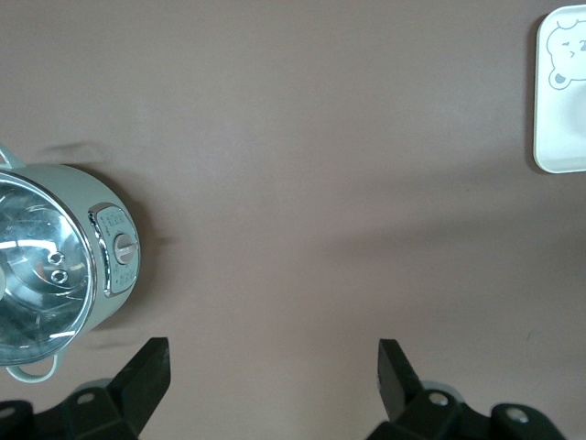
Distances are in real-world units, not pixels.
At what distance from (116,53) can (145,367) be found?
0.517m

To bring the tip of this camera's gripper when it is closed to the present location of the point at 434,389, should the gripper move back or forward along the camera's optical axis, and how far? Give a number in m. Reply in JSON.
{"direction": "back", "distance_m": 0.054}

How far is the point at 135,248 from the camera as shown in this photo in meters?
0.490

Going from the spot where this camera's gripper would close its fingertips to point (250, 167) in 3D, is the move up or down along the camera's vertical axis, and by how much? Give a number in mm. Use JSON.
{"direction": "up", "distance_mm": 146}

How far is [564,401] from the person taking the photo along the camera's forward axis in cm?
57.8

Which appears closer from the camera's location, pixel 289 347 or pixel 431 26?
pixel 431 26

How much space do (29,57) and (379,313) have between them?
0.640 metres

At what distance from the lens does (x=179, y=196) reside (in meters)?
0.535

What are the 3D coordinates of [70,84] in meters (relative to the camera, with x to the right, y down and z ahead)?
(-0.326, -0.202, 0.510)

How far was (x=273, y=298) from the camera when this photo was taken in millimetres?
558

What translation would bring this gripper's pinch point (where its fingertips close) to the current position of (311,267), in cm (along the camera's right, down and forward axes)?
(3.5, 0.4, 38.4)

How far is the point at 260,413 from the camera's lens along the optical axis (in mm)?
591

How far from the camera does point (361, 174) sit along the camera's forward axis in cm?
52.4

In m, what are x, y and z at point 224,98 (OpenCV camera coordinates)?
(-0.102, -0.180, 0.510)

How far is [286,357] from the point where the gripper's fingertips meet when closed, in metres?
0.437

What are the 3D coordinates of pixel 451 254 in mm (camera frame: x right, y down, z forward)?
(239, 46, 541)

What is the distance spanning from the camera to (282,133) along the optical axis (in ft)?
1.694

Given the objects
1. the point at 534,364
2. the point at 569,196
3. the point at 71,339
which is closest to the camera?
the point at 71,339

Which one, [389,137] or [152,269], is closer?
[389,137]

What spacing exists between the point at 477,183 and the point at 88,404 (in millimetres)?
547

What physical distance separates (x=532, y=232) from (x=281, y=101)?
16.70 inches

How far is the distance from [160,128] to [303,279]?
12.19 inches

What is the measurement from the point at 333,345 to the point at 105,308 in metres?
0.338

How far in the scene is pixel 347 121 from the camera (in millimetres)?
512

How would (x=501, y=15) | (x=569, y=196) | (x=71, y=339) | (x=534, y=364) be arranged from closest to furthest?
(x=71, y=339)
(x=501, y=15)
(x=569, y=196)
(x=534, y=364)

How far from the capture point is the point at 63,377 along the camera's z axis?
0.588m

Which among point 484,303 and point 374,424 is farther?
point 374,424
